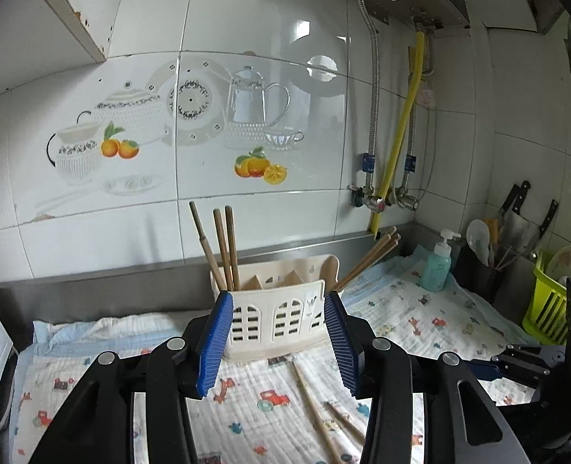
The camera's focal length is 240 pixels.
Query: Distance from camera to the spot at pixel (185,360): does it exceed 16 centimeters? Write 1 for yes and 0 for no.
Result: 0
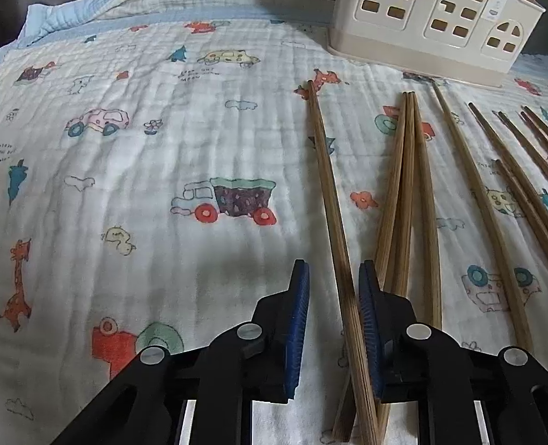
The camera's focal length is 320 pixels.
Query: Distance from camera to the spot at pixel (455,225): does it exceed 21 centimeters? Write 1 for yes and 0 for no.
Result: 0
